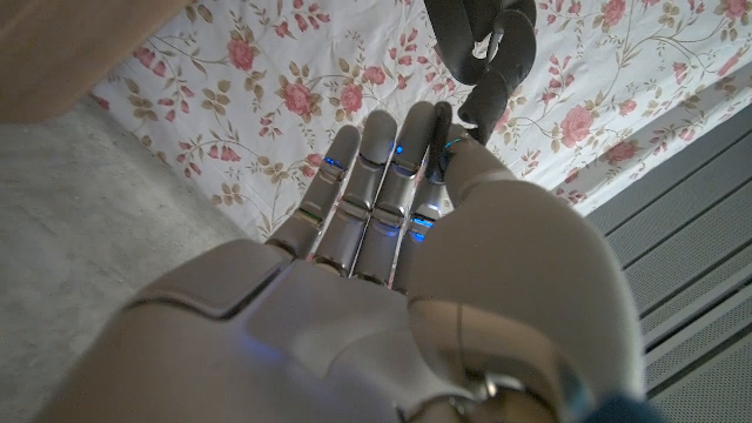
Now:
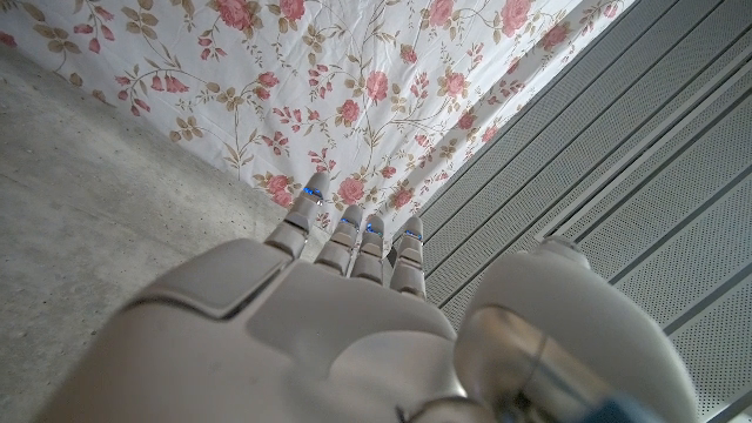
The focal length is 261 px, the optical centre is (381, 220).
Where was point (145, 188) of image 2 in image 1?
[171, 246]
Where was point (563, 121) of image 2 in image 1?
[623, 235]
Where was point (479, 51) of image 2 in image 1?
[535, 157]
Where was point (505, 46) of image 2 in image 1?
[565, 156]
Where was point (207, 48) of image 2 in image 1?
[266, 127]
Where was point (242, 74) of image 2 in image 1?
[293, 152]
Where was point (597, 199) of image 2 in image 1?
[680, 337]
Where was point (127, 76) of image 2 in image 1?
[189, 143]
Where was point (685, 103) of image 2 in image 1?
out of view
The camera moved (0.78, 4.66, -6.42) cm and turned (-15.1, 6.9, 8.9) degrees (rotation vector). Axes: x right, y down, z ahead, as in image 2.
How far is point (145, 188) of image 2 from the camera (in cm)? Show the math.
Match in image 1: (171, 246)
Lens distortion: small
With the camera's turn undone = (171, 246) rotated by (15.1, -6.9, -8.9) degrees = (118, 214)
Shift in x = 118 − 145 = -27 px
Pixels from centre = 118 − 381 = -263 px
Depth = (focal length × move right − pixels from centre × move ahead) ÷ shift = (261 × 0.78 − (-263) × (-6.42)) ÷ (-27) = (203.58 − 1688.46) ÷ (-27) = -1484.88 ÷ (-27) = 55.0 cm
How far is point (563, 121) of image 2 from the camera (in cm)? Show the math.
Match in image 1: (623, 235)
Lens distortion: small, but non-square pixels can throw off triangulation
Estimated depth ≈ 155.5 cm
